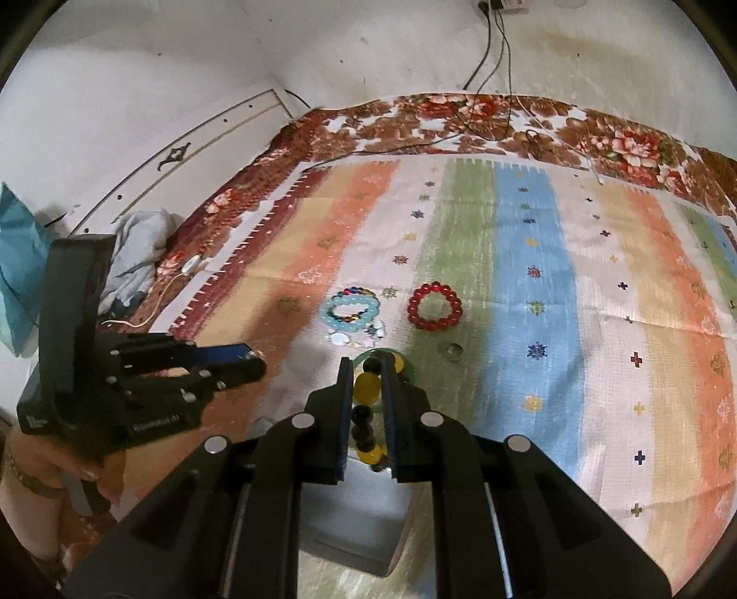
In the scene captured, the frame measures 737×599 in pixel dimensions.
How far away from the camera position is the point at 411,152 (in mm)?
644

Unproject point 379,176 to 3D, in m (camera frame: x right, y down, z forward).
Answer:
(0.025, -0.270, 0.590)

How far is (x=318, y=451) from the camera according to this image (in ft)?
0.228

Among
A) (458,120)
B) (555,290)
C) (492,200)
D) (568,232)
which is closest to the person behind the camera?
(555,290)

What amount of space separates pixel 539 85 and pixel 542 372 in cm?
94.7

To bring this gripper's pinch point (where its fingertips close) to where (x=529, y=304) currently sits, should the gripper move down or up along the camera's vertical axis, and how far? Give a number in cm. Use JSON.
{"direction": "up", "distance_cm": 2.9}

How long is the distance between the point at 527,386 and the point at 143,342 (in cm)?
34.1

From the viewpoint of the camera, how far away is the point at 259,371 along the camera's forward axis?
18.4 centimetres

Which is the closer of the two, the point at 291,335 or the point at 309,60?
the point at 291,335

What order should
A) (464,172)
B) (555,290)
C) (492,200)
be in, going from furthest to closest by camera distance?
1. (464,172)
2. (492,200)
3. (555,290)

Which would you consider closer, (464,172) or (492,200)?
(492,200)

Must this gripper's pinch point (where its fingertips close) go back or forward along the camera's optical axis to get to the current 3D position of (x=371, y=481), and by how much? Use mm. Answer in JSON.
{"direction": "forward", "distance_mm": 89}

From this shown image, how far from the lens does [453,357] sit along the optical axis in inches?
11.31

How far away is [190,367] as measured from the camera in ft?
0.555

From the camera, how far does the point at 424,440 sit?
7.4cm

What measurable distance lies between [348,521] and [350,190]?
1.881 ft

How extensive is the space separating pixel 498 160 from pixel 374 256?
1.329 feet

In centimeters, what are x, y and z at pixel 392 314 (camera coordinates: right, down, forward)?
(2.9, 2.0, 34.4)

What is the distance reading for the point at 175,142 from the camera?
67.9 centimetres

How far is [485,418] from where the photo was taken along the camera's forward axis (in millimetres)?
234

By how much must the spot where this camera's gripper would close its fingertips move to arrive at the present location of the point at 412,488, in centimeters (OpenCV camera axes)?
(3.8, 13.1, 7.7)

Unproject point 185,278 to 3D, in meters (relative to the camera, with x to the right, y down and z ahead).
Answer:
(-0.376, -0.039, 0.492)

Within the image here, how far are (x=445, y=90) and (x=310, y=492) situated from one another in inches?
44.97

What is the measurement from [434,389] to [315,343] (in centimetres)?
15.2

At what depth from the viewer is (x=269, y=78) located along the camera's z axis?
0.917 m

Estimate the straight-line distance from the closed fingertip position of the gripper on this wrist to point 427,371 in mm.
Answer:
171

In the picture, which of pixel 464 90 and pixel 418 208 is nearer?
pixel 418 208
